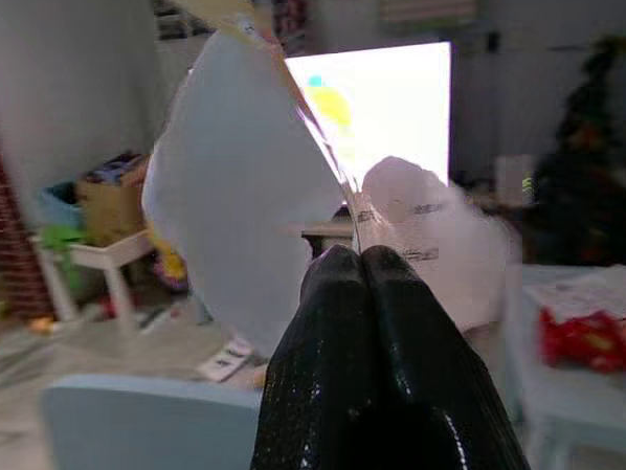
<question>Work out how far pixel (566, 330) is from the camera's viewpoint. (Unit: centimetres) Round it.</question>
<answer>Depth: 72 cm.</answer>
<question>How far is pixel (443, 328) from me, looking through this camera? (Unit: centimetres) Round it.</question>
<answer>I'd say 6 cm.</answer>
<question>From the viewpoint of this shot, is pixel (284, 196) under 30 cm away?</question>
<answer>yes</answer>
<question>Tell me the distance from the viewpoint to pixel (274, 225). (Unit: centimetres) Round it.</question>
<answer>15 cm or so.</answer>
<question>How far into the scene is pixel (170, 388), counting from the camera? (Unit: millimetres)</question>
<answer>About 460 mm.</answer>
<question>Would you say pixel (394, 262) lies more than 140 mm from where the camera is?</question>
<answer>no</answer>
